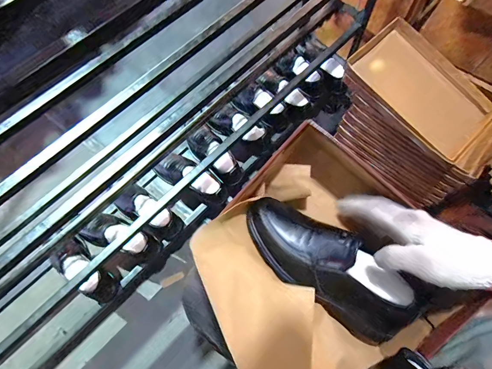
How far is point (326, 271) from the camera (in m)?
0.416
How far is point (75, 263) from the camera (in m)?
0.826
